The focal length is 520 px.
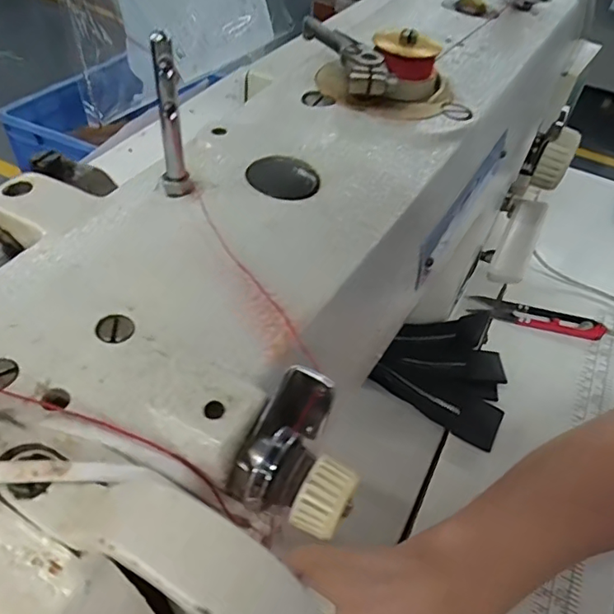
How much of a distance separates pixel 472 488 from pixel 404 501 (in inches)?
1.92

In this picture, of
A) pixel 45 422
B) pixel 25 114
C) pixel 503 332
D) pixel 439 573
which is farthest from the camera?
pixel 25 114

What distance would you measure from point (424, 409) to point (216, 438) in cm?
27.7

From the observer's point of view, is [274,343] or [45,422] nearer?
[45,422]

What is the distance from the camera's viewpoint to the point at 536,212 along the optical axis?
436mm

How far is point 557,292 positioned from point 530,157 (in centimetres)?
14.7

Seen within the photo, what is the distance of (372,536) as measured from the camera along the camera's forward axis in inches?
11.59

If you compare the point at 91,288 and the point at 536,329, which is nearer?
the point at 91,288

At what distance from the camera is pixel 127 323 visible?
0.350 feet

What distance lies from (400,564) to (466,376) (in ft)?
0.527

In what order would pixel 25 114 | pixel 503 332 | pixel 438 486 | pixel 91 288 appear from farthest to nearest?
1. pixel 25 114
2. pixel 503 332
3. pixel 438 486
4. pixel 91 288

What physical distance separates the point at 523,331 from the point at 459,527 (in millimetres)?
206

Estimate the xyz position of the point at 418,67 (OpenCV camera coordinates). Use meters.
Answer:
(0.038, -0.083, 0.185)

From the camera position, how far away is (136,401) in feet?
0.314

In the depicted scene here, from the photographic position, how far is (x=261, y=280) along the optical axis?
12.2 centimetres

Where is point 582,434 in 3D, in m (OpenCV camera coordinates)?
(0.151, 0.071, 0.290)

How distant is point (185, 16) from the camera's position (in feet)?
1.721

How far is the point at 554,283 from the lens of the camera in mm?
461

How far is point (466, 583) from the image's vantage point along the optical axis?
24.5cm

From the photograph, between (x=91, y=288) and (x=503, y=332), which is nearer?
(x=91, y=288)

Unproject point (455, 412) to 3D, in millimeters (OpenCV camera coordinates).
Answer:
(99, 71, 351)

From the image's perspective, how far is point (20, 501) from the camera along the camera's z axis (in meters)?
0.079
